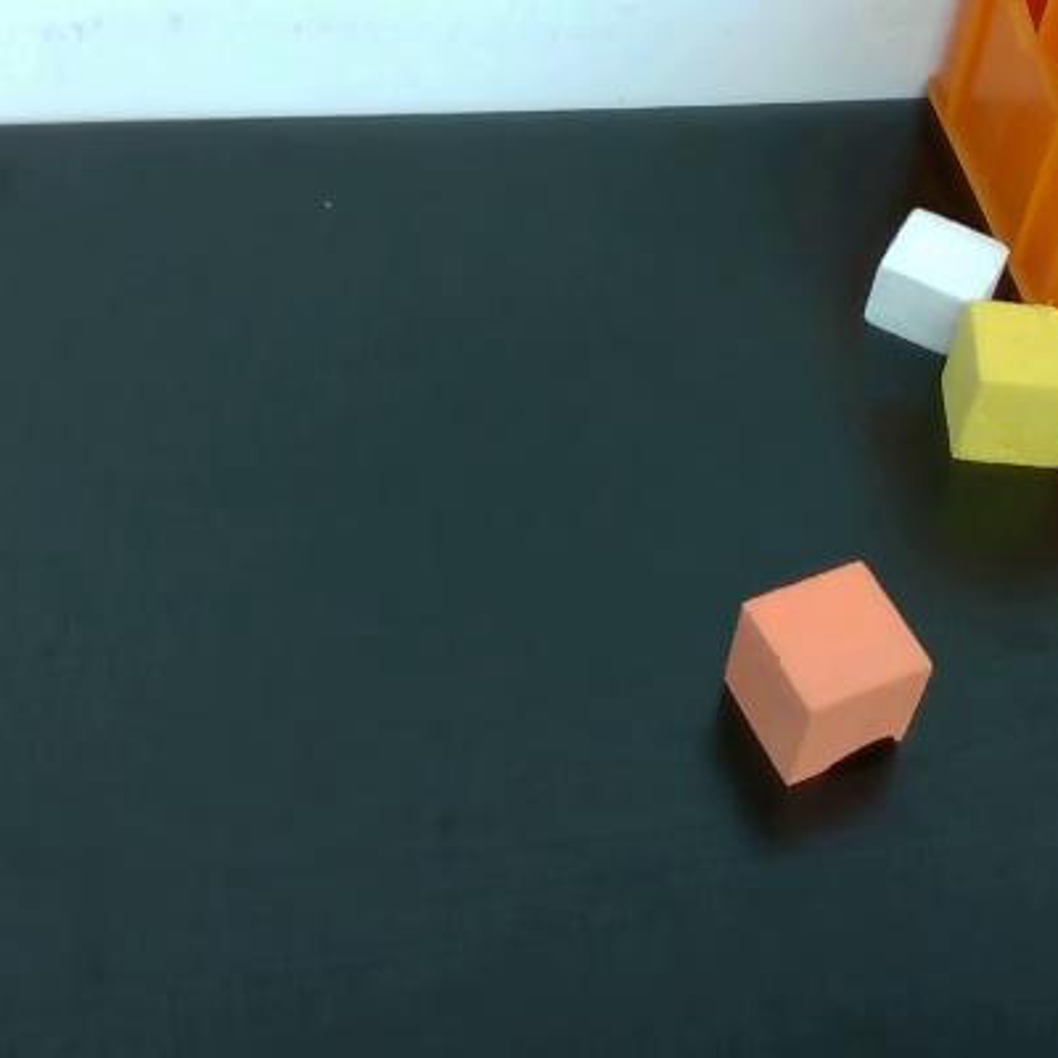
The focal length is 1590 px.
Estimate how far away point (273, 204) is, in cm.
56.8
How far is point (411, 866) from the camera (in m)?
0.401
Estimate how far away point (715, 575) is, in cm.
47.9
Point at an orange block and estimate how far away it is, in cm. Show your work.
Location: (826, 675)
Endpoints: (742, 705), (910, 634)
Span in pixels = √((910 − 742)² + (705 − 634)²) = 182 px
Physical span ≈ 5.1 cm
Distance = focal length × physical span ÷ span in pixels = 1590 × 5.1 ÷ 182 = 44.6 cm
